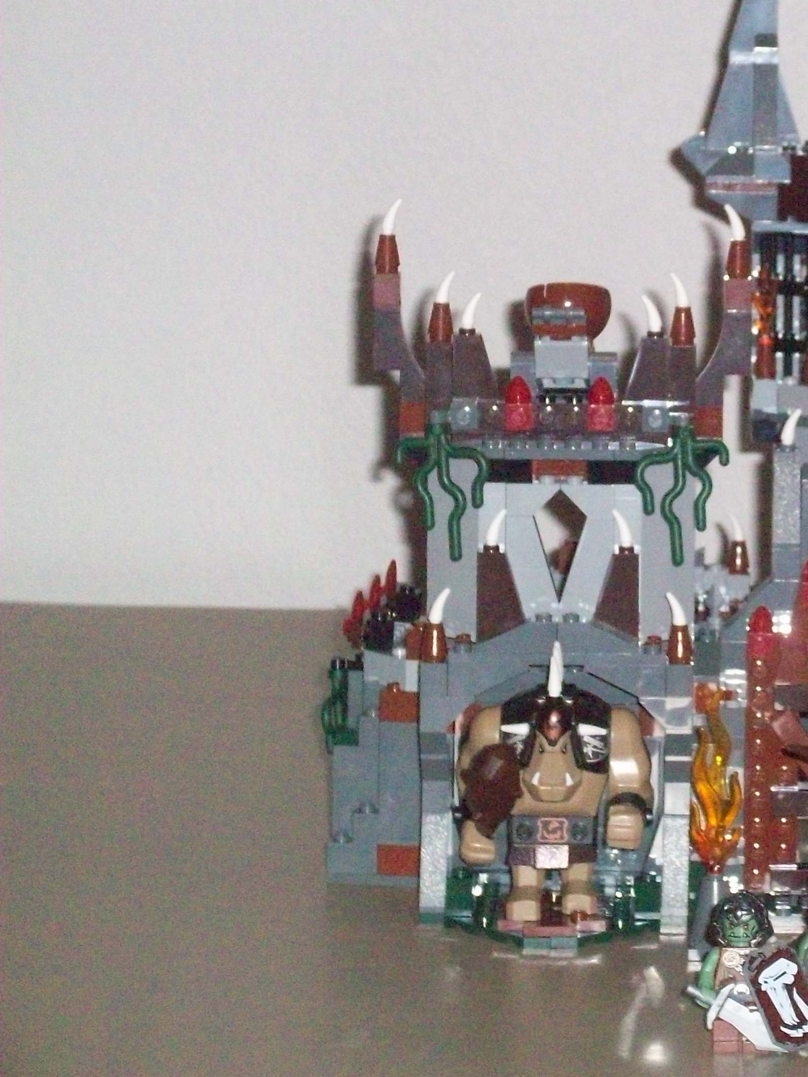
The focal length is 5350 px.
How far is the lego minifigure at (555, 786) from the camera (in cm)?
158.5
